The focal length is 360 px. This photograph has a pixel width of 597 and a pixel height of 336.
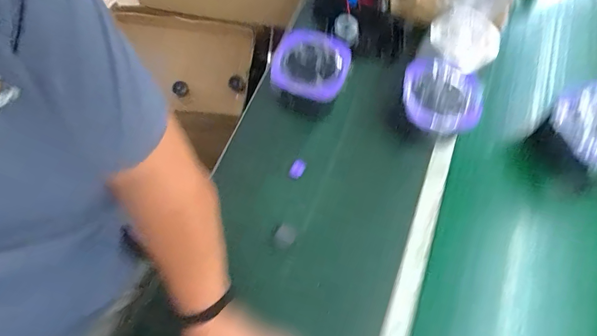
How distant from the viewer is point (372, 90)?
0.773 meters

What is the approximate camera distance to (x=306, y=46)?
720 mm

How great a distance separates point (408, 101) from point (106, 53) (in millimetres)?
533

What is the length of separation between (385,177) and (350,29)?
1.111 feet

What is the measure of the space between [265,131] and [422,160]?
0.340 m

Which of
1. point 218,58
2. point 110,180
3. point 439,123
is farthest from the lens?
point 218,58

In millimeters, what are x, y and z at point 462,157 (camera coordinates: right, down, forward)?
(485, -32, 1067)

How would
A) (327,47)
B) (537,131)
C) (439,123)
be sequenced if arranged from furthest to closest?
1. (537,131)
2. (327,47)
3. (439,123)

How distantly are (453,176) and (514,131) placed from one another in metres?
0.202

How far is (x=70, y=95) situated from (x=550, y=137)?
97.8cm

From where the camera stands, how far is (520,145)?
934mm

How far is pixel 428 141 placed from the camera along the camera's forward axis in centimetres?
73.2

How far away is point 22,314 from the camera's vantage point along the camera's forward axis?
337 millimetres

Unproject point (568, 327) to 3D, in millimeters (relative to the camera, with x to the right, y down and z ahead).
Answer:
(602, 355, 805)

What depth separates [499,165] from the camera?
98.9cm

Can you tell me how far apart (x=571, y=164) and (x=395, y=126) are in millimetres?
447

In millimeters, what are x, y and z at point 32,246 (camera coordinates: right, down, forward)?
(-222, 66, 300)

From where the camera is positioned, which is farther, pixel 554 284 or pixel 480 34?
pixel 554 284

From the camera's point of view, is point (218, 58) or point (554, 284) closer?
point (554, 284)

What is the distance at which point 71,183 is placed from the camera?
296 mm

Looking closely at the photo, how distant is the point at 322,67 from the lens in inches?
28.70

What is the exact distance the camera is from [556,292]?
84.4 cm

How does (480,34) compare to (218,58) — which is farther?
(218,58)
